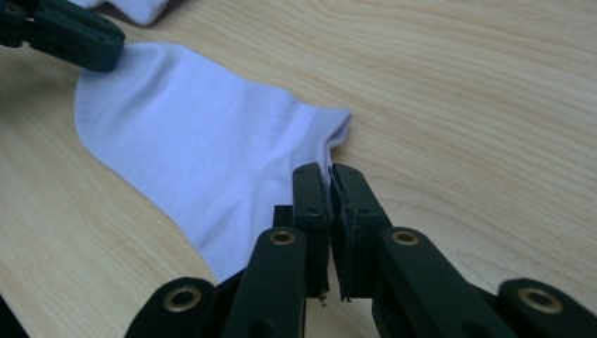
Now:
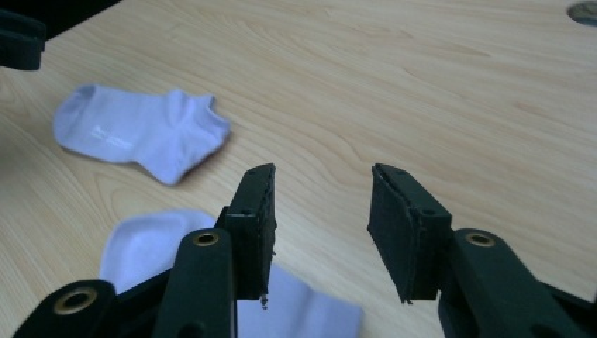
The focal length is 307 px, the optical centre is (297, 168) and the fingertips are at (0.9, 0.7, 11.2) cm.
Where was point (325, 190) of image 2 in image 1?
[316, 19]
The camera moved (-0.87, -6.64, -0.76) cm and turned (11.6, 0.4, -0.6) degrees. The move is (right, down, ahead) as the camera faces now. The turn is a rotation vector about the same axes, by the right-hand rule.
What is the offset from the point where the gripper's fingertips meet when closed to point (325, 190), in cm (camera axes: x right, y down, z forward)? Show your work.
Same point in image 1: (316, 19)
Lens distortion: small
Corrected for the turn = (316, 19) rotated by (-11.6, -0.4, 0.6) degrees = (314, 90)
Disparity in y = 90 − 190 = -100 px
Pixels from centre = 90 − 168 = -78 px
Depth = (focal length × move down − pixels from centre × move ahead) ÷ disparity = (307 × (-6.64) − (-78) × (-0.76)) ÷ (-100) = (-2038.48 − 59.28) ÷ (-100) = -2097.76 ÷ (-100) = 21.0 cm
Right of the camera = (x − centre x) × depth ÷ focal length = (325 − 297) × 21.0 ÷ 307 = 1.9 cm
Down from the camera = (y − centre y) × depth ÷ focal length = (190 − 168) × 21.0 ÷ 307 = 1.5 cm
Offset = (right, down, depth) − fingertips = (1.9, 1.5, 21.0) − (0.9, 0.7, 11.2) = (1.0, 0.8, 9.8) cm
Between the fingers? no
